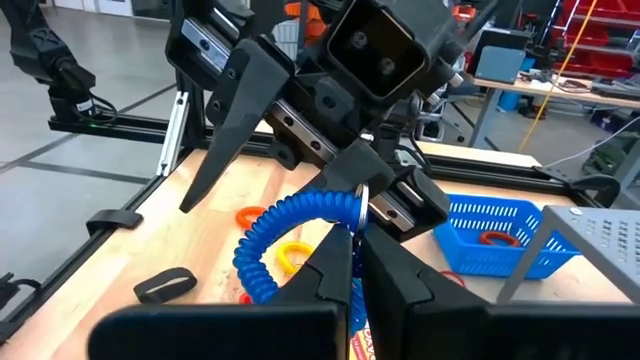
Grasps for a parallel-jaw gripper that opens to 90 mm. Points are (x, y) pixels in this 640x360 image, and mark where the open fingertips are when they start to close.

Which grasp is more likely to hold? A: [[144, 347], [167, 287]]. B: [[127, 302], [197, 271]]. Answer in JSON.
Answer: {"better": "B", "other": "finger_hits_object"}

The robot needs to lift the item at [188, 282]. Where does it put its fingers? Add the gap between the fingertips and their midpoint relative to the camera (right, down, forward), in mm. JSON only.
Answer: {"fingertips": [[156, 316], [182, 265]], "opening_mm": 66, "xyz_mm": [-156, 111, 333]}

